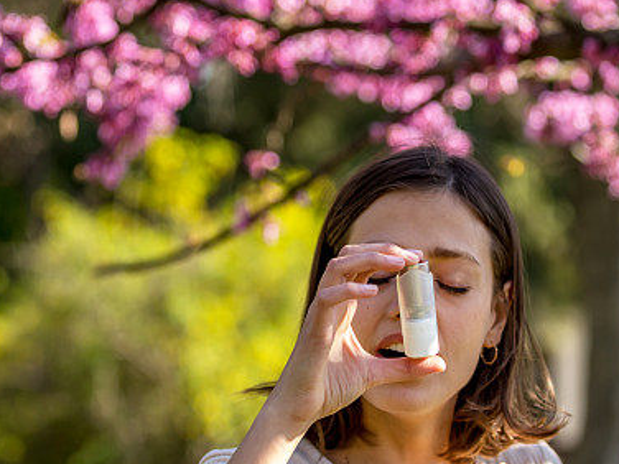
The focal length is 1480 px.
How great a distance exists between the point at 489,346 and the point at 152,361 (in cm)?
1241

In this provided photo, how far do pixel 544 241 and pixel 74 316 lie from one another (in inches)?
304

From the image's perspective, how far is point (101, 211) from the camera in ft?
57.2

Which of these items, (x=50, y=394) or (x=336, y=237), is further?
(x=50, y=394)

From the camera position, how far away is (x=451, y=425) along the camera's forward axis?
238 cm

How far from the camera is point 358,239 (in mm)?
2266

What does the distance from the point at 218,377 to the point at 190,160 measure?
9.39ft

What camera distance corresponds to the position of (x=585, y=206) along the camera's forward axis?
47.3 feet

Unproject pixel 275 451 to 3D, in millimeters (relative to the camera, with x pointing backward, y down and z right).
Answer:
(-1987, 296, -46)

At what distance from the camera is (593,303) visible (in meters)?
14.5

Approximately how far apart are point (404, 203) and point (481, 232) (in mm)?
136

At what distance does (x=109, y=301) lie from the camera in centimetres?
1466

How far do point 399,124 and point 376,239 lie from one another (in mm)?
2537

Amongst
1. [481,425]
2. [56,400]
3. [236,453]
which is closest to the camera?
[236,453]

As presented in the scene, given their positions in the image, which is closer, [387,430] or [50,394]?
[387,430]

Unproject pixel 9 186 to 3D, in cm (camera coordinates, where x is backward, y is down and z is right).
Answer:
(-2692, -80, -536)

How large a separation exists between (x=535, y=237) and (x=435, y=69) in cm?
1597

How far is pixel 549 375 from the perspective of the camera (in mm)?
2619

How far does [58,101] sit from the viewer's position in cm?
506

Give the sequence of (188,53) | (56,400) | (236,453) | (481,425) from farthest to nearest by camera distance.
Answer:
1. (56,400)
2. (188,53)
3. (481,425)
4. (236,453)

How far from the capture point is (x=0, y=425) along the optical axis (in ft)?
48.6

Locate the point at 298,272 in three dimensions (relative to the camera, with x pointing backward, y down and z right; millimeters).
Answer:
(-15028, 410, -107)
